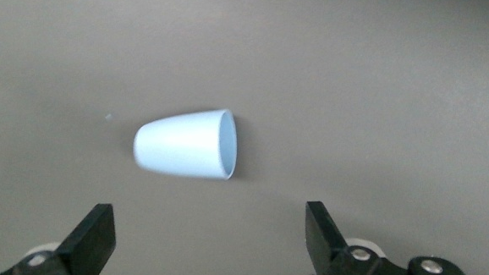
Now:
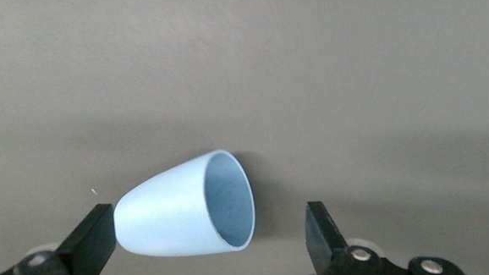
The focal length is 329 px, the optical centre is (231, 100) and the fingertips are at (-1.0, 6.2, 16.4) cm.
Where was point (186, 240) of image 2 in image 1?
[195, 167]
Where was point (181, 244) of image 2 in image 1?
[191, 169]
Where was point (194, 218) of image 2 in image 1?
[205, 153]
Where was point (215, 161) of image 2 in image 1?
[223, 117]
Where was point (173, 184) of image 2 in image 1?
[192, 127]
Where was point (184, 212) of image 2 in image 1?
[198, 147]
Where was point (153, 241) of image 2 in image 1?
[169, 162]
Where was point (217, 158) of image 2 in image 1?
[224, 115]
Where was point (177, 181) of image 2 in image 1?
[193, 124]
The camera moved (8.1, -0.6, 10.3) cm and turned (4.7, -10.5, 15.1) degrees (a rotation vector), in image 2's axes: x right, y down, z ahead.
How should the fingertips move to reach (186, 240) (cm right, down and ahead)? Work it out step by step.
Same point in image 1: (195, 167)
Lens distortion: small
Without the rotation = (195, 167) rotated by (-4.7, 10.5, -15.1) degrees = (277, 195)
Shift in x = 277 − 186 = 91 px
Pixels from centre = 277 − 231 = 46 px
Depth = (focal length × move right − pixels from centre × move ahead) / shift = (329 × 8.1 − 46 × 10.3) / 91 = (2664.9 − 473.8) / 91 = 2191.1 / 91 = 24.1 cm
Right of the camera = (x − centre x) × depth / focal length = (186 − 231) × 24.1 / 329 = -3.3 cm
Down from the camera = (y − centre y) × depth / focal length = (240 − 100) × 24.1 / 329 = 10.3 cm
Offset = (right, down, depth) − fingertips = (-3.3, 10.3, 24.1) − (-1.0, 6.2, 16.4) = (-2.3, 4.1, 7.7) cm
Would the fingertips close on that exact spot? no
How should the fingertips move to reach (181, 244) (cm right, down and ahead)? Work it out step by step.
Same point in image 1: (191, 169)
Lens distortion: small
Without the rotation = (191, 169) rotated by (-4.7, 10.5, -15.1) degrees = (274, 198)
Shift in x = 274 − 181 = 93 px
Pixels from centre = 274 − 231 = 43 px
Depth = (focal length × move right − pixels from centre × move ahead) / shift = (329 × 8.1 − 43 × 10.3) / 93 = (2664.9 − 442.9) / 93 = 2222 / 93 = 23.9 cm
Right of the camera ≈ -3.7 cm
Down from the camera ≈ 10.6 cm
Offset = (right, down, depth) − fingertips = (-3.7, 10.6, 23.9) − (-1.0, 6.2, 16.4) = (-2.7, 4.4, 7.5) cm
Would the fingertips close on that exact spot? no
